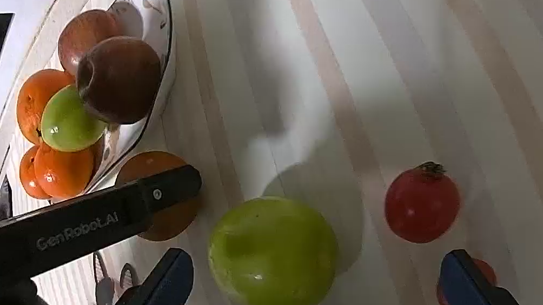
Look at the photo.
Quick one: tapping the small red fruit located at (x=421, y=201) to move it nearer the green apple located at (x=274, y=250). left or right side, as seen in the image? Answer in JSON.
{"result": "right"}

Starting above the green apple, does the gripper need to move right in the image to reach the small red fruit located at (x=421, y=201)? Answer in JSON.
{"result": "yes"}

